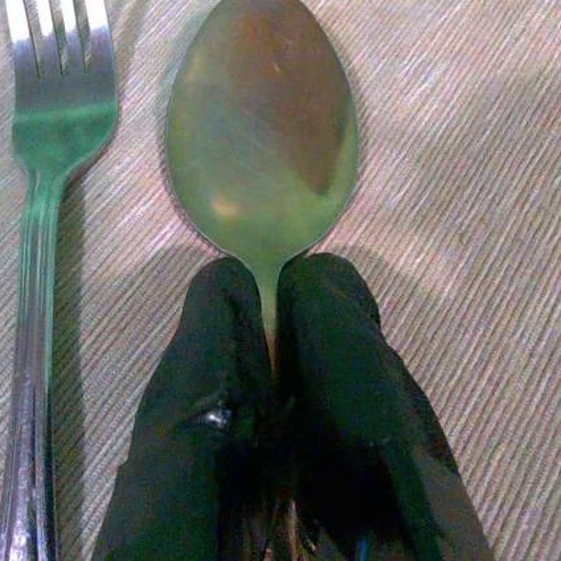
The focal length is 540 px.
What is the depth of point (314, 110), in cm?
11.3
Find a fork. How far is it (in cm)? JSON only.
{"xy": [43, 189], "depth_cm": 11.1}
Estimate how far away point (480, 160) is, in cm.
11.6
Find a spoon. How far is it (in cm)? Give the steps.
Pixel: (262, 125)
Edges: (167, 119), (344, 206)
Size in the image = √((344 - 167)² + (206 - 119)²) = 197 px
Physical size ≈ 4.1 cm
Depth = focal length × physical size / size in the image = 540 × 4.1 / 197 = 11.2 cm
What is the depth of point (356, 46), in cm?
13.2
